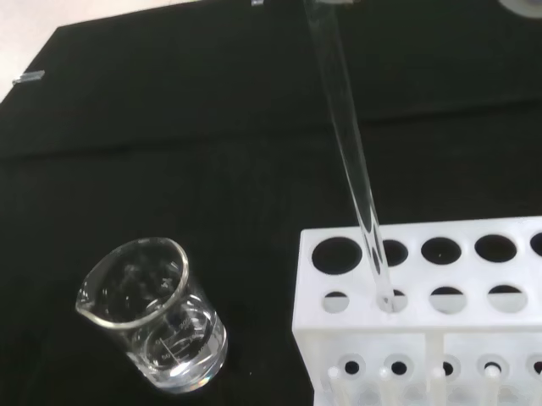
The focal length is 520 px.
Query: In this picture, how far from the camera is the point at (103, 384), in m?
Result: 0.385 meters
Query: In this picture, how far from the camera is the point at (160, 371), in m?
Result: 0.341 meters
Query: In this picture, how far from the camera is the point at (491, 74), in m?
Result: 0.528 meters
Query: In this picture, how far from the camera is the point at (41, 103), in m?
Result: 0.705 meters
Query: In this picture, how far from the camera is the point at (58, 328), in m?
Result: 0.432 meters
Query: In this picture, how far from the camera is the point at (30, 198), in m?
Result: 0.563 meters
